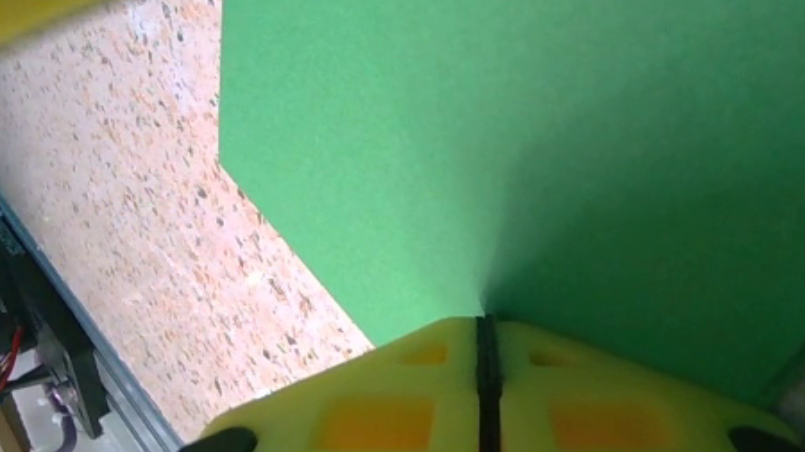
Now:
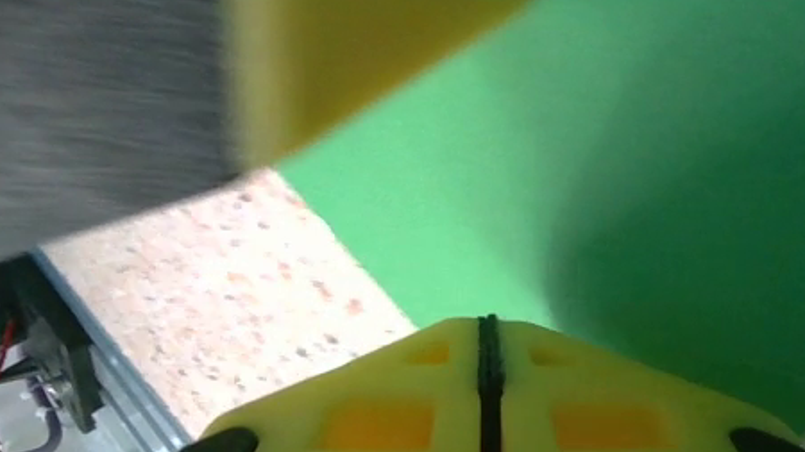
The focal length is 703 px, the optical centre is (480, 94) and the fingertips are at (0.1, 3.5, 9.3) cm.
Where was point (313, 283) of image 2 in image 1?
[269, 281]
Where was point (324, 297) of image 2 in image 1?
[279, 296]
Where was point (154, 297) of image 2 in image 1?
[139, 300]
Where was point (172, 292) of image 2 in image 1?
[153, 294]
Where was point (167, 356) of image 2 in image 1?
[155, 360]
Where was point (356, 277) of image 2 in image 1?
[304, 278]
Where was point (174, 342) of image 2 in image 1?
[160, 345]
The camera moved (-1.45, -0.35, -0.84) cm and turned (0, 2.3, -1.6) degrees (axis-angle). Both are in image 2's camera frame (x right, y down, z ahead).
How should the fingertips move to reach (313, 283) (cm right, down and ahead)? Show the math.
Same point in image 1: (269, 281)
Lens distortion: small
Corrected for the turn = (269, 281) rotated by (0, -2.3, 1.6) degrees = (233, 277)
Shift in x = 233 − 313 = -80 px
Pixels from centre = 233 − 480 = -247 px
Depth = (focal length × move right − pixels from centre × move ahead) / shift = (703 × (-1.45) − (-247) × (-0.84)) / (-80) = (-1019.35 − 207.48) / (-80) = -1226.83 / (-80) = 15.3 cm
Right of the camera = (x − centre x) × depth / focal length = (313 − 480) × 15.3 / 703 = -3.6 cm
Down from the camera = (y − centre y) × depth / focal length = (283 − 94) × 15.3 / 703 = 4.1 cm
Offset = (right, down, depth) − fingertips = (-3.6, 4.1, 15.3) − (0.1, 3.5, 9.3) = (-3.7, 0.6, 6.0) cm
Between the fingers? no
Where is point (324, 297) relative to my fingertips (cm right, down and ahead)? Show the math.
Same point in image 1: (279, 296)
Lens distortion: small
Corrected for the turn = (279, 296) rotated by (0, -2.3, 1.6) degrees = (242, 292)
Shift in x = 242 − 324 = -82 px
Pixels from centre = 242 − 480 = -238 px
Depth = (focal length × move right − pixels from centre × move ahead) / shift = (703 × (-1.45) − (-238) × (-0.84)) / (-82) = (-1019.35 − 199.92) / (-82) = -1219.27 / (-82) = 14.9 cm
Right of the camera = (x − centre x) × depth / focal length = (324 − 480) × 14.9 / 703 = -3.3 cm
Down from the camera = (y − centre y) × depth / focal length = (297 − 94) × 14.9 / 703 = 4.3 cm
Offset = (right, down, depth) − fingertips = (-3.3, 4.3, 14.9) − (0.1, 3.5, 9.3) = (-3.4, 0.8, 5.6) cm
Between the fingers? no
